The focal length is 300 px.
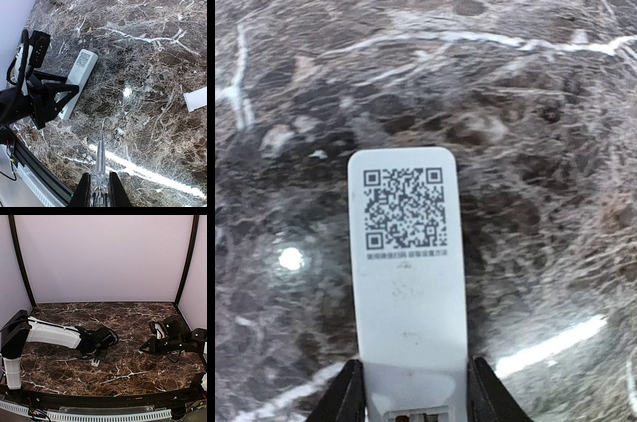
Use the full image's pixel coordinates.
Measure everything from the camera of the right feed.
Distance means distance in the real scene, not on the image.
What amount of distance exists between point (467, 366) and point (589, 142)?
0.104 metres

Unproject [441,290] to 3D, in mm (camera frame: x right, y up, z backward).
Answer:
(5, -25, -93)

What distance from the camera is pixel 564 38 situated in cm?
12.3

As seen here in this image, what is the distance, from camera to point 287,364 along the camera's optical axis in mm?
109

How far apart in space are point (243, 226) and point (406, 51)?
106 mm

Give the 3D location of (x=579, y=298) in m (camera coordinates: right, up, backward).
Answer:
(0.065, -0.036, -0.112)

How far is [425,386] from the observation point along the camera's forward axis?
88 mm

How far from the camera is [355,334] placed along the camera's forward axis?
0.364 feet

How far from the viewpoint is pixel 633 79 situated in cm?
12.2

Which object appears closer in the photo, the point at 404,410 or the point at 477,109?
the point at 404,410

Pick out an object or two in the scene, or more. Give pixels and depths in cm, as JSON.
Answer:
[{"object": "remote", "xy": [407, 289], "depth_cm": 9.2}]

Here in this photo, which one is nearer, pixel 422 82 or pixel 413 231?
pixel 413 231

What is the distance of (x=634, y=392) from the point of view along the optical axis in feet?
0.354

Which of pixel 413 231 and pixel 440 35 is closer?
pixel 413 231

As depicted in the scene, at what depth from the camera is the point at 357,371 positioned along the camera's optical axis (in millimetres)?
82

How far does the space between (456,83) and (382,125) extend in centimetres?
3.7

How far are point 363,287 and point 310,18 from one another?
132 millimetres

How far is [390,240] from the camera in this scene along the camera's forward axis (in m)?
0.093
